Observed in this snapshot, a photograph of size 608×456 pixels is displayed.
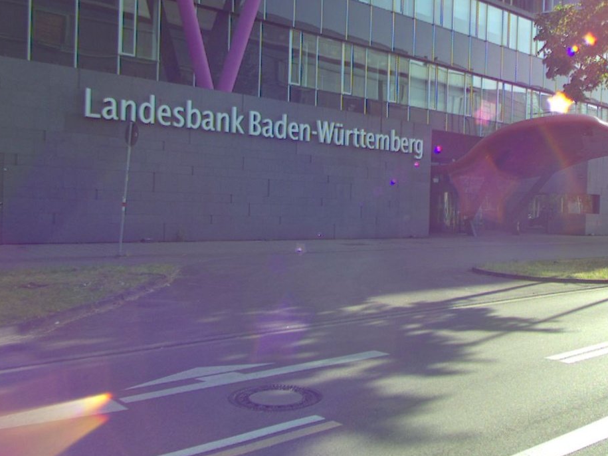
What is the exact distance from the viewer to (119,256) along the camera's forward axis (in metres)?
16.4

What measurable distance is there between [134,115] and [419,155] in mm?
12922

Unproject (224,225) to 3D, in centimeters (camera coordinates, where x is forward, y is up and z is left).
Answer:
(2250, 9, 267)

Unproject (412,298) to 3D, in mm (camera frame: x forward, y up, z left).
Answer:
(10988, -1130, -1816)

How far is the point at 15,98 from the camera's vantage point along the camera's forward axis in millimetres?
18216

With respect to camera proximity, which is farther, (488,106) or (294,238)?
(488,106)

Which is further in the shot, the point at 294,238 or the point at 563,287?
the point at 294,238

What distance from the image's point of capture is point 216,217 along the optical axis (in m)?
22.3

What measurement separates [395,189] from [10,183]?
15090mm

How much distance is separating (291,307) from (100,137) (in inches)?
471

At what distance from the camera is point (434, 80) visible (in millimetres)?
30784

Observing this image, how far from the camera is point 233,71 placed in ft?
74.0

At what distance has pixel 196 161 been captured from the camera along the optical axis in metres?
21.7

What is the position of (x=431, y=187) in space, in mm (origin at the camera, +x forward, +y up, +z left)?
(34489, 2084, -6765)

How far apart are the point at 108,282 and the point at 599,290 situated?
30.0 ft

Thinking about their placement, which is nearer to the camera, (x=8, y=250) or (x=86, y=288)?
(x=86, y=288)

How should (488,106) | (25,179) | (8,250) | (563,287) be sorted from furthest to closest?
(488,106), (25,179), (8,250), (563,287)

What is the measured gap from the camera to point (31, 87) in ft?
60.5

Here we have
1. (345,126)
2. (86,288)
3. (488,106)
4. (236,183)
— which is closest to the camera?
(86,288)

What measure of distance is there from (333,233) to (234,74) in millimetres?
6986

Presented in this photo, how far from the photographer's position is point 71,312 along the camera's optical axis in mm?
8795

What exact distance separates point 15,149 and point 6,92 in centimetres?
146

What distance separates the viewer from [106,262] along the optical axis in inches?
533
